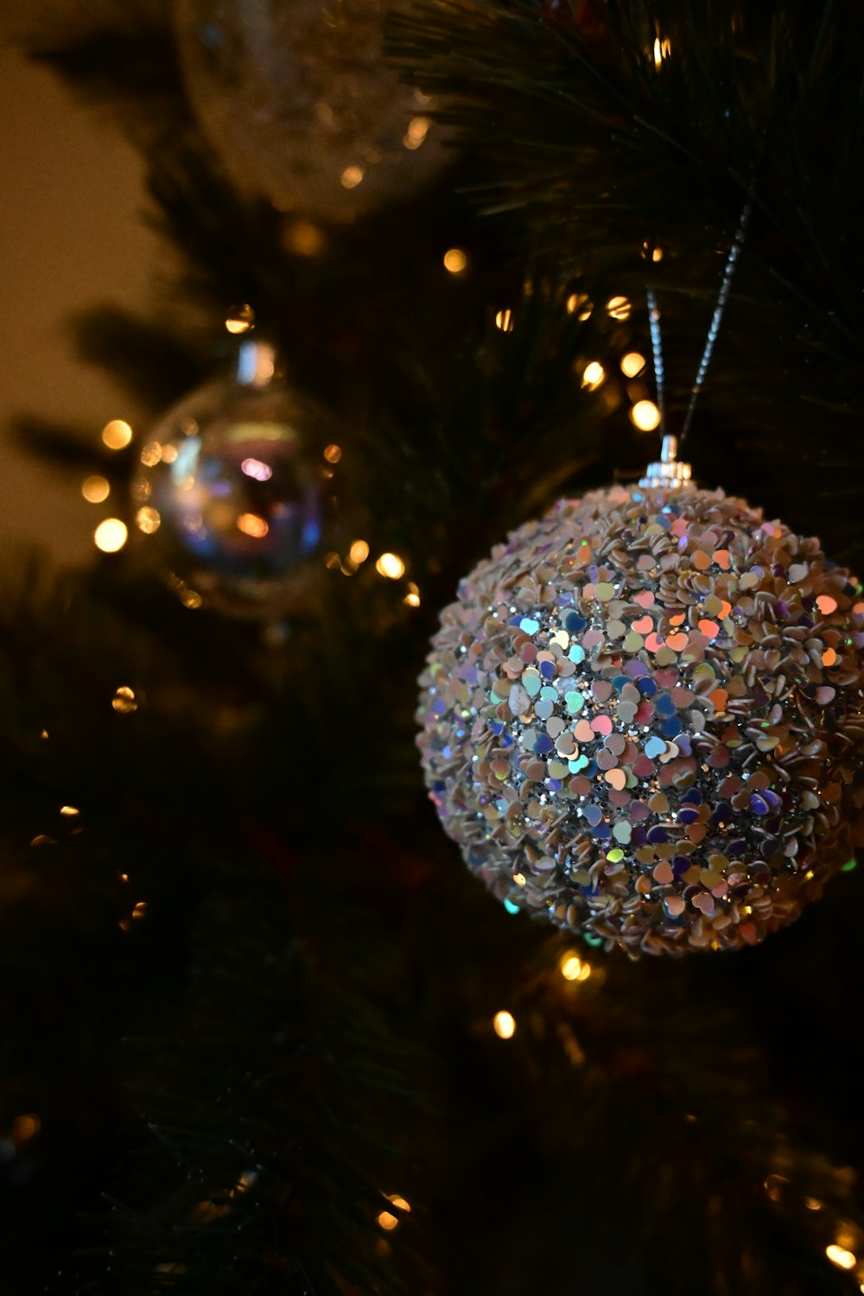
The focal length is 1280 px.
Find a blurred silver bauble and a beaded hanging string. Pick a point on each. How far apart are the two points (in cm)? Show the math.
Blurred silver bauble: at (238, 492), depth ≈ 31.7 cm
Beaded hanging string: at (702, 368), depth ≈ 22.4 cm
Offset across the image ≈ 9.6 cm
Depth offset = 31.7 - 22.4 = 9.3 cm
Total distance = √(offset across the image² + depth offset²) = √(9.6² + 9.3²) = 13.4 cm
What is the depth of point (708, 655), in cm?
19.6
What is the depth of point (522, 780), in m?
0.20
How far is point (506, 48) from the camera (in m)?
0.21
